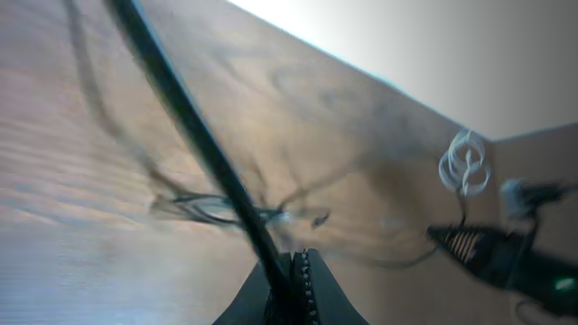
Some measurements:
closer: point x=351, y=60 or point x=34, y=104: point x=34, y=104
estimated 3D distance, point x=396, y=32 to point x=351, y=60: 10.3 centimeters
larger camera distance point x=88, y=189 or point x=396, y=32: point x=396, y=32
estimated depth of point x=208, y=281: 35.6 centimeters
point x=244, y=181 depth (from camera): 40.7 centimeters
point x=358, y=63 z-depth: 58.9 centimeters
